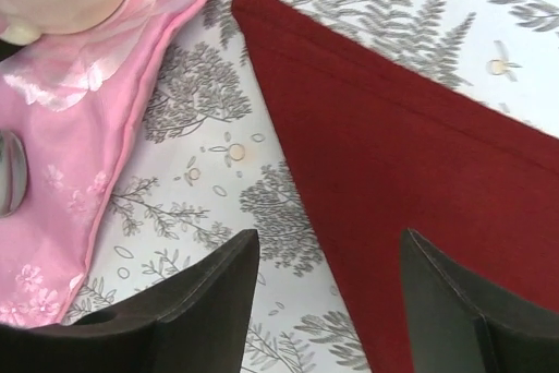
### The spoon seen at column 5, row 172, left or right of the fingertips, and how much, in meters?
Left: 0.164 m

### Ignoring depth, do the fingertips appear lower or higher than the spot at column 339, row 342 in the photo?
Higher

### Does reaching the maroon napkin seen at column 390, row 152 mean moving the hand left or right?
Right

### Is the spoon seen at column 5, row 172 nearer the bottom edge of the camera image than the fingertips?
No

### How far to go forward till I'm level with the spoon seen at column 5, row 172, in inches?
Roughly 2.4 in

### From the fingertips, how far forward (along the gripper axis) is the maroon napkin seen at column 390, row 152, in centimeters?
Roughly 7.5 cm

